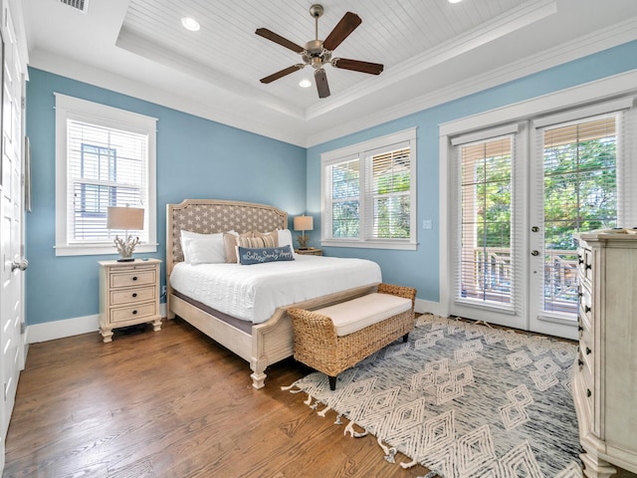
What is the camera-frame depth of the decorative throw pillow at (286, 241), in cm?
402.7
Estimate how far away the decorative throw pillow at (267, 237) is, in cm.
386.3
